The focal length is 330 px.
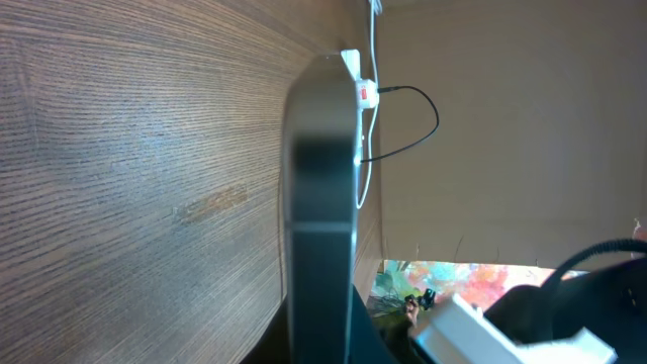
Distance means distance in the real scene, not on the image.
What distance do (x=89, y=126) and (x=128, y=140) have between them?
0.85 inches

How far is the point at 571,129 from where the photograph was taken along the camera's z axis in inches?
31.98

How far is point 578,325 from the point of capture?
0.170 metres

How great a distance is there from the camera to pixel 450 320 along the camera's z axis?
0.418 feet

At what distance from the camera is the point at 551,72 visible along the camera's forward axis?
79.6 centimetres

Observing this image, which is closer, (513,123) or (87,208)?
(87,208)

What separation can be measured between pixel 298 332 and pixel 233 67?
9.91 inches

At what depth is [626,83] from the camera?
2.497ft

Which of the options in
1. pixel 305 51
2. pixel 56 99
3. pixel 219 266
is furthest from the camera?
pixel 305 51

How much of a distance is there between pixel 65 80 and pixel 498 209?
98.9 centimetres

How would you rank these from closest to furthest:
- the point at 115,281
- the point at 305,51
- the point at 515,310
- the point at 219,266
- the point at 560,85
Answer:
the point at 115,281, the point at 515,310, the point at 219,266, the point at 305,51, the point at 560,85

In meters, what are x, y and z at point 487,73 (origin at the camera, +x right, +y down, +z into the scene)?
(0.421, -0.282, 0.837)

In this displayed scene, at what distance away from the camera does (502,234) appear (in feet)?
3.061

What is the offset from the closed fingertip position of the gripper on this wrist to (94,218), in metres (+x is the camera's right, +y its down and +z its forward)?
(-0.110, -0.016, 0.062)

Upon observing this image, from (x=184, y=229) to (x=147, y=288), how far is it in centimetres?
4.3

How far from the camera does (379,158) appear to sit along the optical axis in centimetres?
95.3

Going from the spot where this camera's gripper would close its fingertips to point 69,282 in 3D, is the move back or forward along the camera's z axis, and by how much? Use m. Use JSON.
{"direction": "forward", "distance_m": 0.051}

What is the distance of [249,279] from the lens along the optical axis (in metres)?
0.289

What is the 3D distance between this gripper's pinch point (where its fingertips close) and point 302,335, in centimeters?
4.1

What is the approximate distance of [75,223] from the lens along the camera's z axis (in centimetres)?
14.9

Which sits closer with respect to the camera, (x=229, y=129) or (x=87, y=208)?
(x=87, y=208)

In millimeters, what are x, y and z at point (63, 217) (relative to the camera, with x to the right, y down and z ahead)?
(-116, 15, 144)

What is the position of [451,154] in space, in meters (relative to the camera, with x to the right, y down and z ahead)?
(0.355, -0.081, 0.913)

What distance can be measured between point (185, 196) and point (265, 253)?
0.122 meters

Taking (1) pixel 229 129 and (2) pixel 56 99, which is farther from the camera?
(1) pixel 229 129

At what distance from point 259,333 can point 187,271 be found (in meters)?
0.126

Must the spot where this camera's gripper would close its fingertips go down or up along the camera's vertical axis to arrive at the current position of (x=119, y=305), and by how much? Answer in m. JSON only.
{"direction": "down", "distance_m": 0.031}
